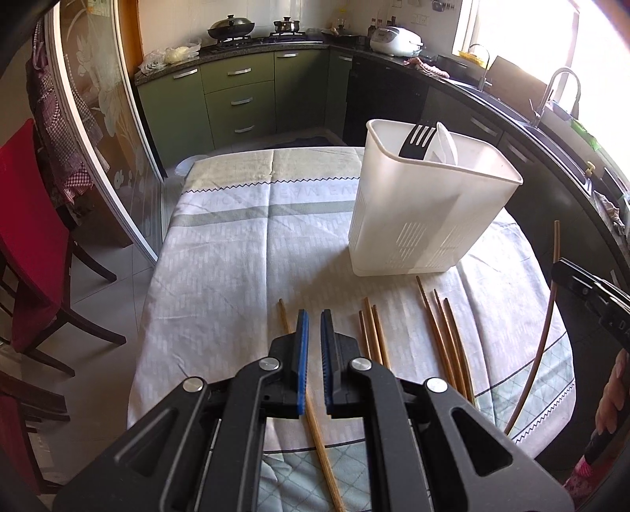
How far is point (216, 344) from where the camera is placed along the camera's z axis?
21.7 centimetres

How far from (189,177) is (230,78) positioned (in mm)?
1264

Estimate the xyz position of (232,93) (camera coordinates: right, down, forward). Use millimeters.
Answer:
(-508, -1045, 1217)

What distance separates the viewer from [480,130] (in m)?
0.665

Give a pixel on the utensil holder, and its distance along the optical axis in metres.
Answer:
(428,212), 0.176 metres

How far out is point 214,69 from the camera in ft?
3.353

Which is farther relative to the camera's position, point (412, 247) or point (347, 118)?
point (347, 118)

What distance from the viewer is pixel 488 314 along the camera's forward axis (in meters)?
0.240

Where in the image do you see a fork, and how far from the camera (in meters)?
(412, 151), 0.189 meters

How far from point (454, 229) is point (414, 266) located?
0.224ft

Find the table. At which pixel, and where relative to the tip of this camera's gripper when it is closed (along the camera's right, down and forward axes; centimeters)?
(236,252), offset (-9.1, -4.2, 14.9)

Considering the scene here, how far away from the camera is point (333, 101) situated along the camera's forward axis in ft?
4.796

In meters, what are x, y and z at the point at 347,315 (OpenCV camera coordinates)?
(0.035, 0.058, 0.242)

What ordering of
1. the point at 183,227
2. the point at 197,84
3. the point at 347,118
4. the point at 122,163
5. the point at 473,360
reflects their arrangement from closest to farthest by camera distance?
the point at 473,360 → the point at 183,227 → the point at 122,163 → the point at 197,84 → the point at 347,118

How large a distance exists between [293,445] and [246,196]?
315 mm

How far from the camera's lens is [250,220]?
12.12 inches

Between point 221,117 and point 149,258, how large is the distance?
3.465ft

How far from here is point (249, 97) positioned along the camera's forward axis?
4.232 ft

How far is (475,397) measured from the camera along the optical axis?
186 mm

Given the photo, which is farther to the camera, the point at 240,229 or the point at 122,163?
the point at 122,163
